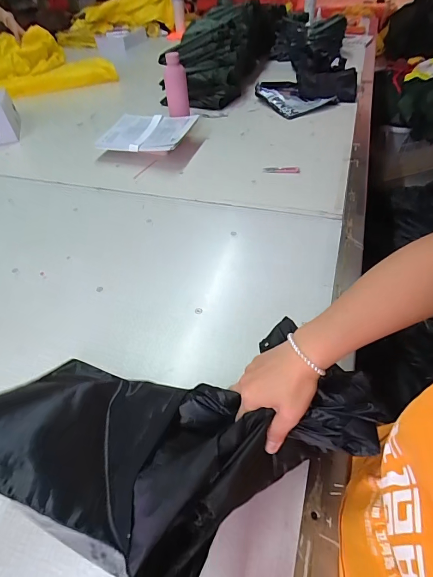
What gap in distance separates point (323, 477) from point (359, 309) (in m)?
0.258

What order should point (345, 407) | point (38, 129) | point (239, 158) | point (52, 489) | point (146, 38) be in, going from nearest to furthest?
point (52, 489) → point (345, 407) → point (239, 158) → point (38, 129) → point (146, 38)

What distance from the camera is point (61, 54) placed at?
6.086ft

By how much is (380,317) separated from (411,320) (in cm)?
3.9

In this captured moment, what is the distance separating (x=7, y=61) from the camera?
162.6 cm

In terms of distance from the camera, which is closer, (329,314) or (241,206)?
(329,314)

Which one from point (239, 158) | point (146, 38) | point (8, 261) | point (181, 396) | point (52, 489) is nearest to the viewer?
point (52, 489)

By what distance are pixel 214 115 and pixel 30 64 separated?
1277 millimetres

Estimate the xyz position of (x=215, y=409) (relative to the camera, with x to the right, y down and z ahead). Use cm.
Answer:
(-0.1, 14.0, 39.5)

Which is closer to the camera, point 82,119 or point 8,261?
point 8,261

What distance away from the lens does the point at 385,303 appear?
1.106 feet

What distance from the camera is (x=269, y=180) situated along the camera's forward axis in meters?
1.172

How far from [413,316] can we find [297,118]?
1096 mm

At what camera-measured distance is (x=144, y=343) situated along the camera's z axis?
61.6 cm

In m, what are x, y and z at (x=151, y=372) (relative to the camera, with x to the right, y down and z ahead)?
(-0.109, 0.142, 0.574)

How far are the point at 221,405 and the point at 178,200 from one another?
2.040ft

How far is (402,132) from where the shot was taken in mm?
2195

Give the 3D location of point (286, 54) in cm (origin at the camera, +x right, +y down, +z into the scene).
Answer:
(33.7, -112.9, 164.0)

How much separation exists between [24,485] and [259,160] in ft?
3.522

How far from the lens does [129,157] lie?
3.404 feet

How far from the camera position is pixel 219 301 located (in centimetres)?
66.0

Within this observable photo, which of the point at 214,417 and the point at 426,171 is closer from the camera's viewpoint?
the point at 214,417

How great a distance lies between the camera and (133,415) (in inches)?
16.10
